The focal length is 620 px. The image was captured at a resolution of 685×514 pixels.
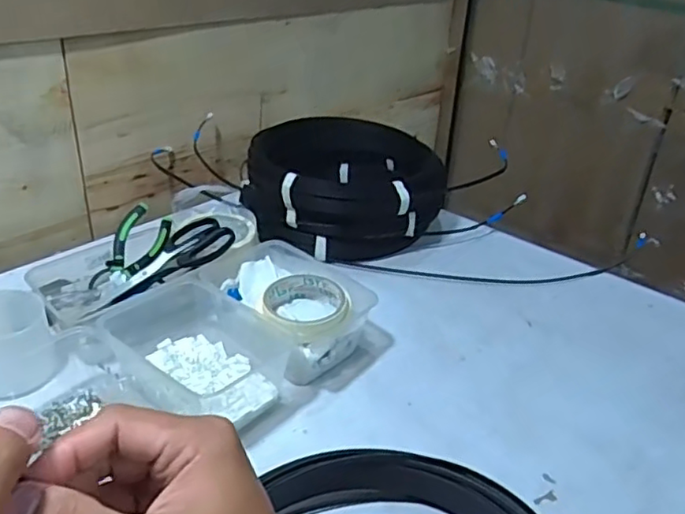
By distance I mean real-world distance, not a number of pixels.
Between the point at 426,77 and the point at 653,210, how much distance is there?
2.004 feet

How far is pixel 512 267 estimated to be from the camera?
33.05 inches

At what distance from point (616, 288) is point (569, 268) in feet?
0.244

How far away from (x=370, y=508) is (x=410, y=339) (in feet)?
0.743

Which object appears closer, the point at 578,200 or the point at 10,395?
the point at 10,395

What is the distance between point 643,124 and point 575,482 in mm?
949

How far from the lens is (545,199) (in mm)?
1458

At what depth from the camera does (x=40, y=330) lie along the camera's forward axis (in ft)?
1.994

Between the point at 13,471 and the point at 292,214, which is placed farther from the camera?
the point at 292,214

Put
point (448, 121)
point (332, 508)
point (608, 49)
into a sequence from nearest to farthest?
point (332, 508)
point (608, 49)
point (448, 121)

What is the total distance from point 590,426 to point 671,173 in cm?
87.1

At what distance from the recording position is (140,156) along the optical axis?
1005 millimetres

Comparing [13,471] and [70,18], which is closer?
[13,471]

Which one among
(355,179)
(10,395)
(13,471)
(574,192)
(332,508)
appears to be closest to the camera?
(13,471)

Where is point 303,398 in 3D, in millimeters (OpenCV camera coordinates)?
(-38, 141, 615)

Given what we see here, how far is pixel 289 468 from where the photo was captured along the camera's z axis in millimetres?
498

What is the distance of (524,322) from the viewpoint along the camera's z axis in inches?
28.83

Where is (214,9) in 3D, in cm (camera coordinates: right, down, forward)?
(-21.0, -40.4, 101.0)

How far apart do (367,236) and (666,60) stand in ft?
2.509

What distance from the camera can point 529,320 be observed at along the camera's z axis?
0.735m

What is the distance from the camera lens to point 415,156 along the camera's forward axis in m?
0.952

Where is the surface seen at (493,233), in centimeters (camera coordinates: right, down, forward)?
(22.5, -3.5, 92.4)

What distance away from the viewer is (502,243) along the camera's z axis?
2.979ft
